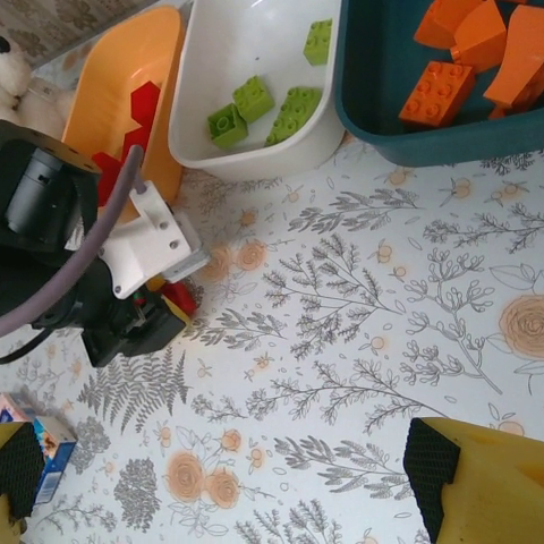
Q1. If this photo were flipped vertically, which side of the orange lego at pixel [445, 84] would the lime green lego at pixel [254, 101] appear on, right or left?
A1. left

Q2. Suppose the orange lego at pixel [445, 84] gets towed away from the lime green brick at pixel [227, 125]. Which side of the orange lego at pixel [445, 84] is at the front, right or left?
A2. right

